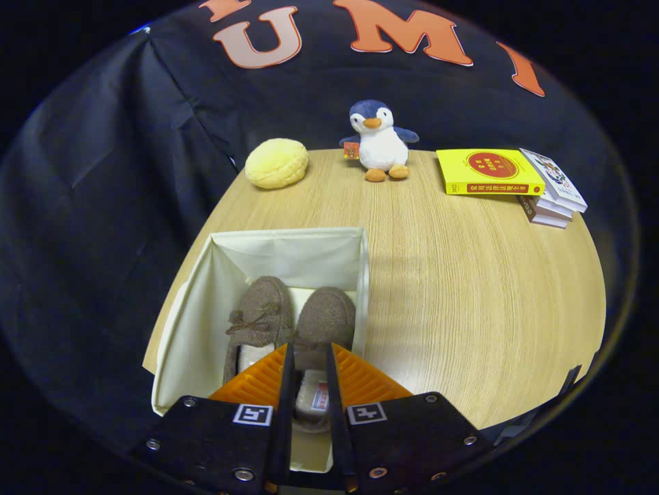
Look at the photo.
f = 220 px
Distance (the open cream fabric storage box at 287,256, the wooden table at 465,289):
0.290 m
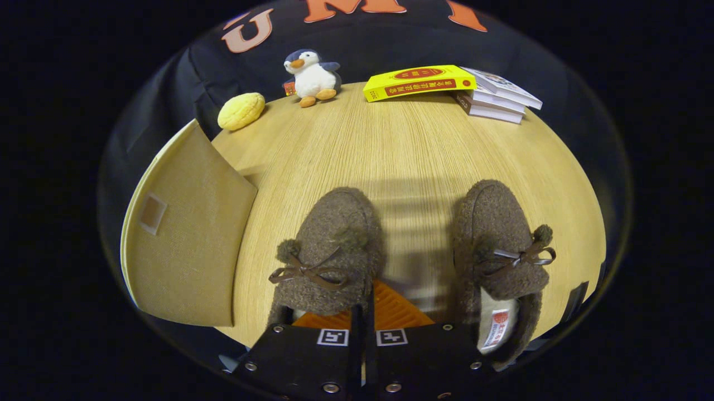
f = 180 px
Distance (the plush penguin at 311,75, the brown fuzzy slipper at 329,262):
0.510 m
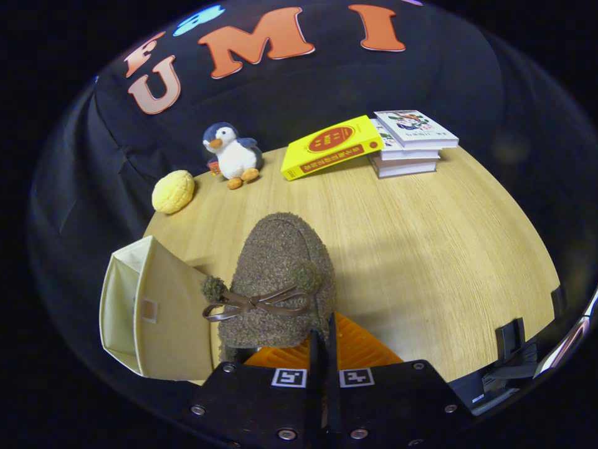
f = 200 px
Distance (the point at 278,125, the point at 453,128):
0.653 m
